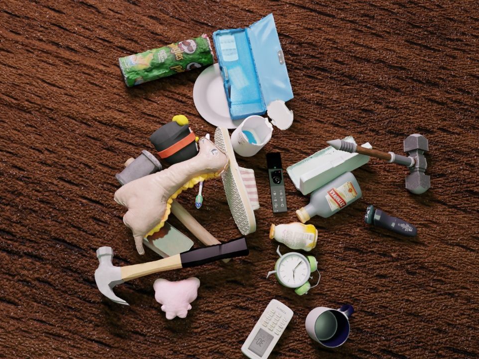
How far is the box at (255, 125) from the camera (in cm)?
106.8
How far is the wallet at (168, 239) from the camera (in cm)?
104.8
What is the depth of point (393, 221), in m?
1.093
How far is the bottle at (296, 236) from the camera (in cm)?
106.8
